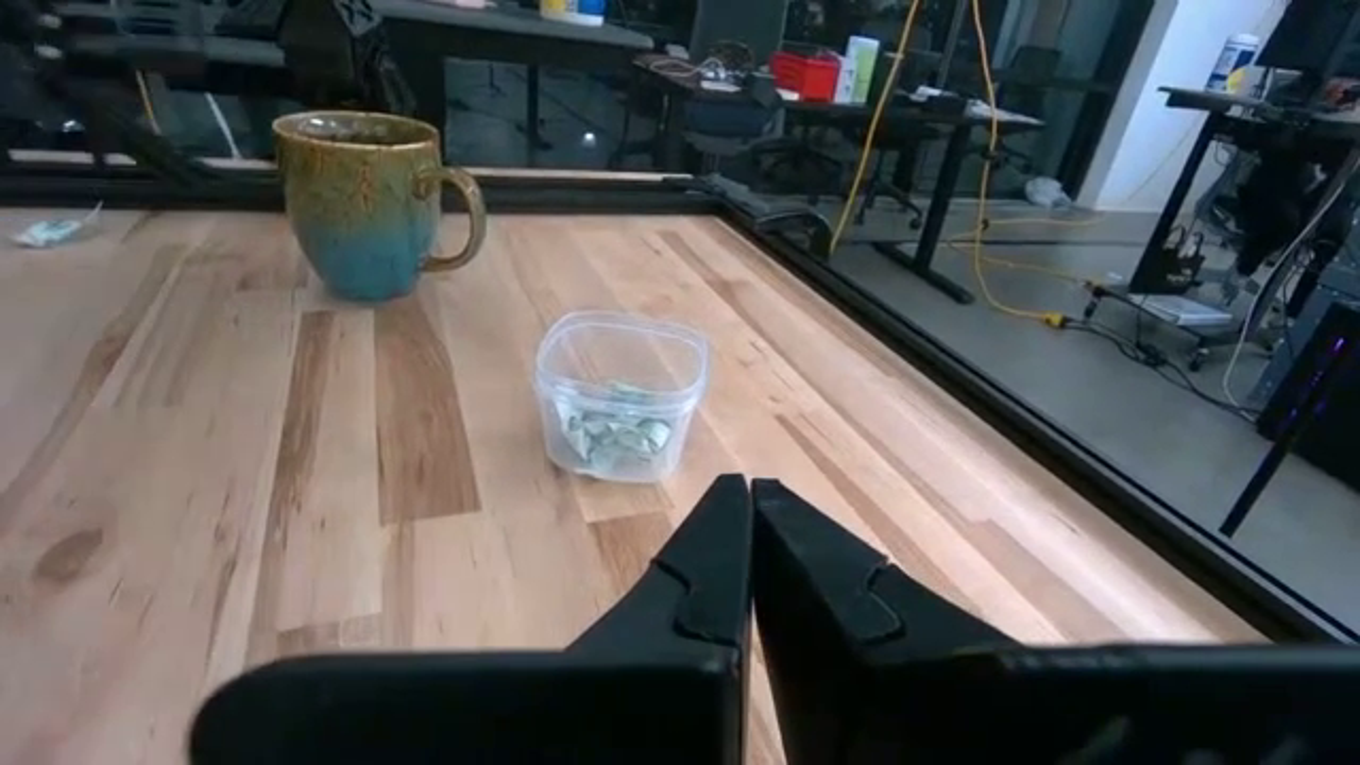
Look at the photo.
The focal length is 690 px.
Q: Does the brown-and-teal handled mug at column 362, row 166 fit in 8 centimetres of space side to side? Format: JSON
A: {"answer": false}
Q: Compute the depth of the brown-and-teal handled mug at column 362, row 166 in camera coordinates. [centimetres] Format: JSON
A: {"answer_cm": 42}
